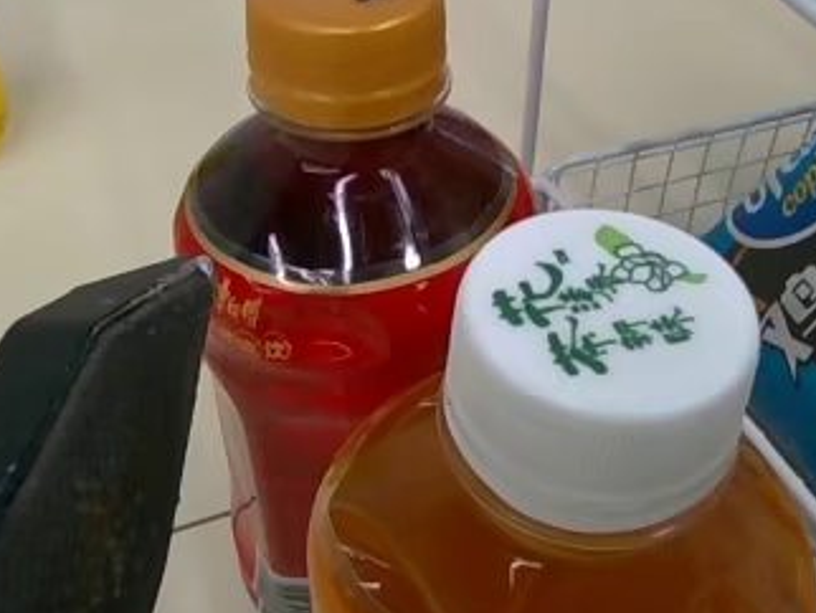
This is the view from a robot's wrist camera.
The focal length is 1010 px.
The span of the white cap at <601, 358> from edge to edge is 3 centimeters.
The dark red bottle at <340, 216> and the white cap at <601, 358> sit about 7 centimeters from each other.
